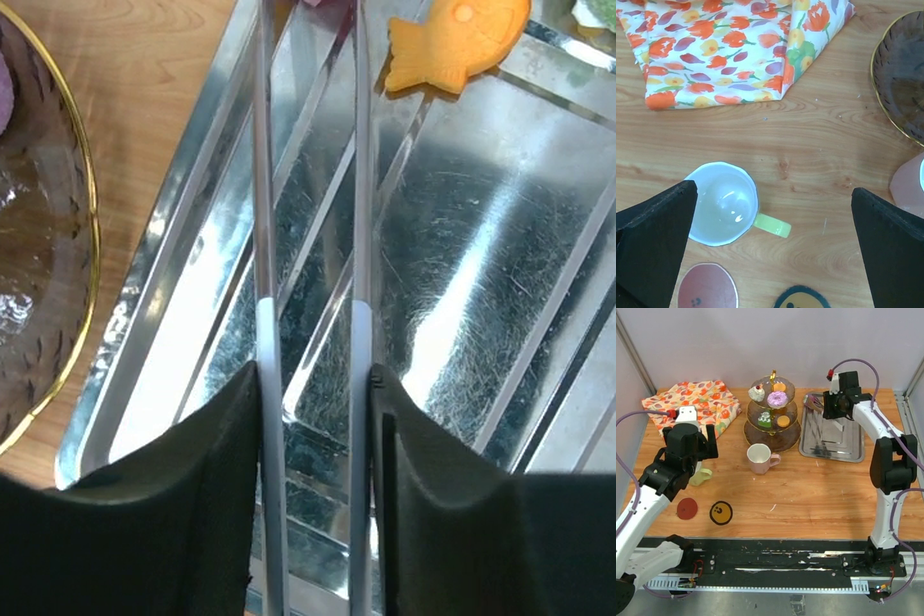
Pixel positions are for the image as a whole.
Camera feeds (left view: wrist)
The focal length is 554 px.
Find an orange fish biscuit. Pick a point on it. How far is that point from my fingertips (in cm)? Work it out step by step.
Where the fingertips would meet: at (320, 377), depth ~ 14.9 cm
Orange fish biscuit: at (450, 38), depth ~ 21.5 cm
Ahead = object depth - fingertip depth = 21.5 - 14.9 = 6.6 cm
Right of the fingertips ~ 4.8 cm
Down from the fingertips ~ -12.4 cm
Straight-line distance = sqrt(ahead**2 + right**2 + down**2) = sqrt(6.6**2 + 4.8**2 + (-12.4)**2) = 14.8 cm
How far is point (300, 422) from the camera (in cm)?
25.2
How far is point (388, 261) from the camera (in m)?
0.240
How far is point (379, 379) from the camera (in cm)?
12.9
